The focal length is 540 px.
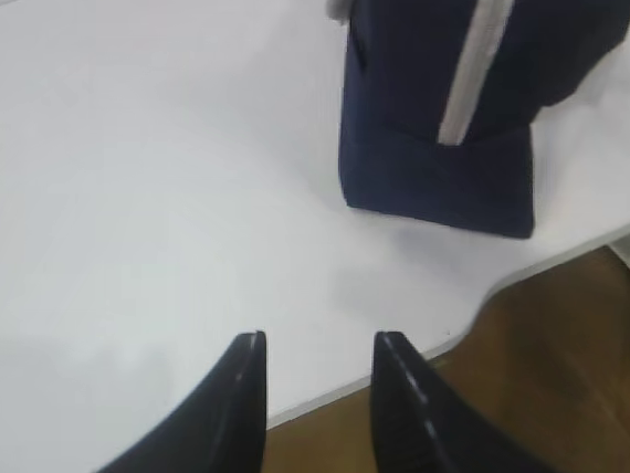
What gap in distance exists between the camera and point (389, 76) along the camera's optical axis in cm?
28.3

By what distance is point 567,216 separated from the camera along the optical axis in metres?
0.40

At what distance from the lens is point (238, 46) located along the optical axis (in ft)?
1.85

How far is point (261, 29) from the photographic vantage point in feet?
1.90

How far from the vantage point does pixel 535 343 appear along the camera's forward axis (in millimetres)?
950

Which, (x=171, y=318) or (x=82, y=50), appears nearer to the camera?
(x=171, y=318)

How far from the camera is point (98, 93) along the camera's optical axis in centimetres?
54.1

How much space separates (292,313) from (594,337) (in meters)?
0.77

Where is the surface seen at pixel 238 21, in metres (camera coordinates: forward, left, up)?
(0.590, 0.084, 0.234)

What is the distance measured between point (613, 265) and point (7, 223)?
99.2 centimetres

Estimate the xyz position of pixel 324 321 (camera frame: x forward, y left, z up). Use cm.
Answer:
(37.0, -0.6, -5.7)

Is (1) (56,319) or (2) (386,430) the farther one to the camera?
(1) (56,319)

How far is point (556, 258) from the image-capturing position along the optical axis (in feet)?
1.26

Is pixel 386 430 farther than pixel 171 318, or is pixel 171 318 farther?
pixel 171 318

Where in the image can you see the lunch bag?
[442, 124]

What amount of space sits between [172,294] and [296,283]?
0.09 m

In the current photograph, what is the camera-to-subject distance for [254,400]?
0.10 metres

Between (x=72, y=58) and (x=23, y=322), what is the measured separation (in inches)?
12.50
